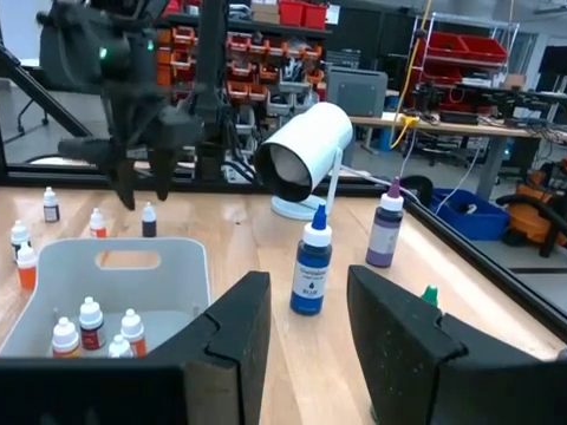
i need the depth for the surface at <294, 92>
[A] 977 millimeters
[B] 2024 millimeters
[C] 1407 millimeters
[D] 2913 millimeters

[B]

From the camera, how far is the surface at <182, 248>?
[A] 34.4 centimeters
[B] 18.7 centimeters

[A]

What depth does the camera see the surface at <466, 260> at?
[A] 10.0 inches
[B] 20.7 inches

[B]

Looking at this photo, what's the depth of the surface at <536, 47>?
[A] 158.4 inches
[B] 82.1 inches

[A]

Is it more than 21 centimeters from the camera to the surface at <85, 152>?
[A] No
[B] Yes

[B]

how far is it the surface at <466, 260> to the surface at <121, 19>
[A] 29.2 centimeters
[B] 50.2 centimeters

[B]

